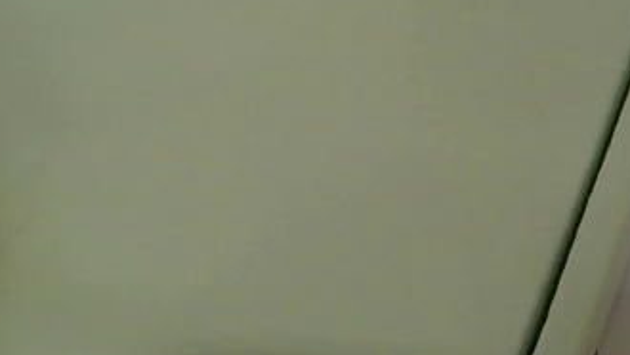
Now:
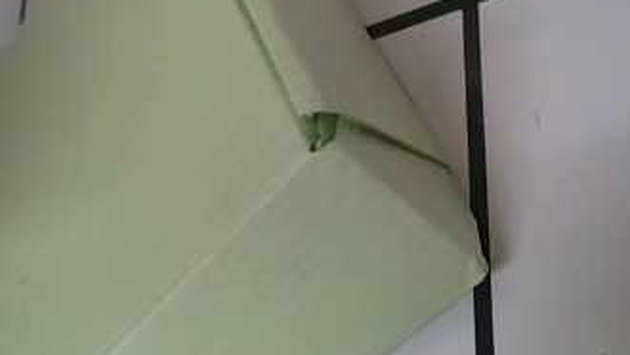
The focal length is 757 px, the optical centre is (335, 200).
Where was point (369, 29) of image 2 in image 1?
hidden
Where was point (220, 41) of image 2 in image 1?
out of view
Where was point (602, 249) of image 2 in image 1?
out of view
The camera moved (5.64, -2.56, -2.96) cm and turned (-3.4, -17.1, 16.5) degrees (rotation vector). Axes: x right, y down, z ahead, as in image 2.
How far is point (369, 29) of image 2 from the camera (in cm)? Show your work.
Same point in image 1: hidden, so can't triangulate
Depth by eye: about 17.5 cm
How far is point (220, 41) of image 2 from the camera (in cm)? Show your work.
Same point in image 1: out of view, so can't triangulate
Depth by eye: about 14.1 cm
